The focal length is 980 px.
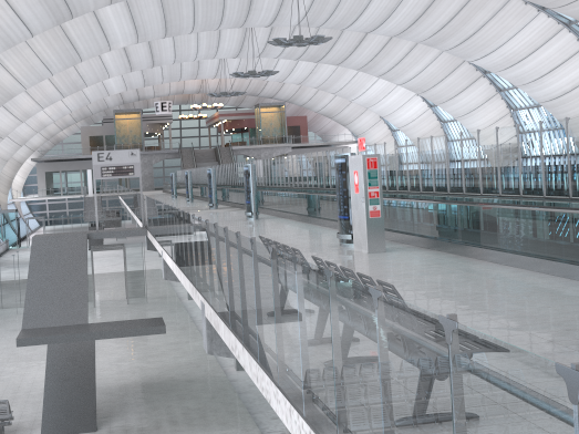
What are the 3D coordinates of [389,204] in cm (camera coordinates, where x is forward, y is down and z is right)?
(2097, -28, 213)

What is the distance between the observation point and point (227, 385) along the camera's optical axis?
101ft

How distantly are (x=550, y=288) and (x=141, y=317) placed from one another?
36909 mm

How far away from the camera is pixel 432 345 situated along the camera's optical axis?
12.2 ft

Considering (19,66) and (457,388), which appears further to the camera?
(19,66)

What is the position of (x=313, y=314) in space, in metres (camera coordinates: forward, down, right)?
(5.91, 0.58, 0.15)

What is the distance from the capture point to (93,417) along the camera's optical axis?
1058 inches

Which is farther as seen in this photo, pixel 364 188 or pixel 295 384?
pixel 364 188

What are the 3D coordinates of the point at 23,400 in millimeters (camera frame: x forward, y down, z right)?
(30656, 5620, -8167)

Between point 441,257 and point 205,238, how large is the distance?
551 cm

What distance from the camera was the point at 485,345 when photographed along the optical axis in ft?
10.5

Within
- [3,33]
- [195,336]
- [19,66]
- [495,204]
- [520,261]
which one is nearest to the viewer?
[520,261]

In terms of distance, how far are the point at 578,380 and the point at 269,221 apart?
28.6 meters

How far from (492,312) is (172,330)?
33218 millimetres

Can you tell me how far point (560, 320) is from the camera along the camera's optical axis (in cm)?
958

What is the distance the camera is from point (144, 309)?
49.8m

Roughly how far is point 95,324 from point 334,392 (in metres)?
20.8

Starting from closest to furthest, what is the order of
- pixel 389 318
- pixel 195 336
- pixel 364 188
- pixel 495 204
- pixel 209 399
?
pixel 389 318 < pixel 495 204 < pixel 364 188 < pixel 209 399 < pixel 195 336

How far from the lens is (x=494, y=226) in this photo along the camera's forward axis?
15.3 m

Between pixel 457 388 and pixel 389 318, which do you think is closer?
pixel 457 388

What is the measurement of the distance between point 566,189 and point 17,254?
1659 inches

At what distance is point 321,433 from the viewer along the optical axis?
233 inches

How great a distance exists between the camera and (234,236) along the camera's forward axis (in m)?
9.46
